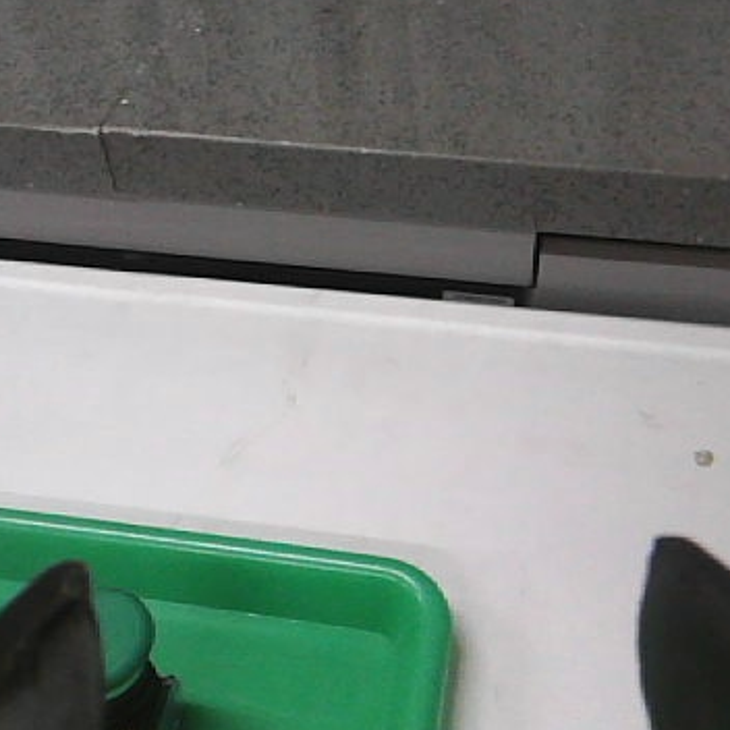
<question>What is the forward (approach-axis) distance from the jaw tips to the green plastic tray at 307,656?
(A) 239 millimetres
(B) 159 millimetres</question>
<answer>(A)</answer>
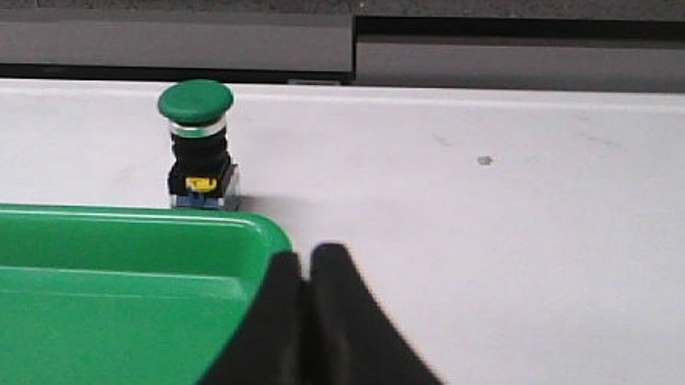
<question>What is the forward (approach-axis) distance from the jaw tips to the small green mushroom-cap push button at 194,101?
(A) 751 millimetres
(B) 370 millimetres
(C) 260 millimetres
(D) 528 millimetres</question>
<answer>(C)</answer>
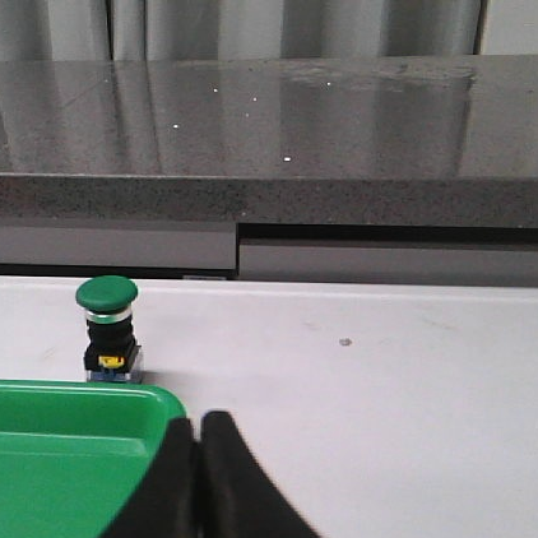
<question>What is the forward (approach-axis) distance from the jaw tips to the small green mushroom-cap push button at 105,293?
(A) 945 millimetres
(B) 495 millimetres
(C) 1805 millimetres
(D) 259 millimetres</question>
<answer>(D)</answer>
